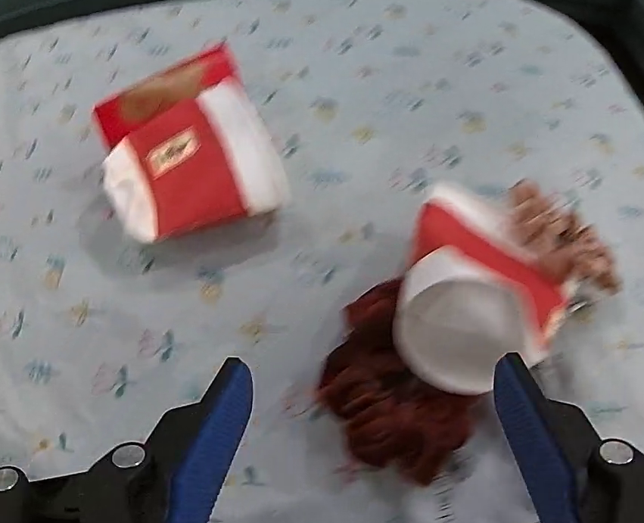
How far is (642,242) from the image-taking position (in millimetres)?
237

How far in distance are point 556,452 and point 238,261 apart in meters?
0.189

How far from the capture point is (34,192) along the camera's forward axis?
26.3 cm

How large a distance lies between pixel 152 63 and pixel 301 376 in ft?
0.860

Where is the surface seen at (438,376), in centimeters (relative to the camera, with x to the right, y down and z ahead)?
(4.4, 4.4, 17.1)

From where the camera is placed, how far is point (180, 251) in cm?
24.2

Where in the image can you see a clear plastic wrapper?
(460, 512)

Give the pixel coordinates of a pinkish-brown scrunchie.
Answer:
(566, 232)

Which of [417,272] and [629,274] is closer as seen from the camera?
[417,272]

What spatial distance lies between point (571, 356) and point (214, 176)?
0.664 ft

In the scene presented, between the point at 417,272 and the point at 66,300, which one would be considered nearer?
the point at 417,272

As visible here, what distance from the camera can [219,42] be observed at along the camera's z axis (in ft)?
1.077

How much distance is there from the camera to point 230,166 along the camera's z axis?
22.6 centimetres

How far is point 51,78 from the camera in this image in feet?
1.049

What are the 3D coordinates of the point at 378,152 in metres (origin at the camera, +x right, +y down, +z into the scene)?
(0.033, -0.065, 0.271)

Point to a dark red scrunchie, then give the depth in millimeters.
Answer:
(399, 406), 172 millimeters

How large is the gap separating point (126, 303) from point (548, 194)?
0.248 metres

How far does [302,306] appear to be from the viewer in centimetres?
22.7

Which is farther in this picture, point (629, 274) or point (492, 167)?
point (492, 167)

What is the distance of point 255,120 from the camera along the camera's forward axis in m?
0.234
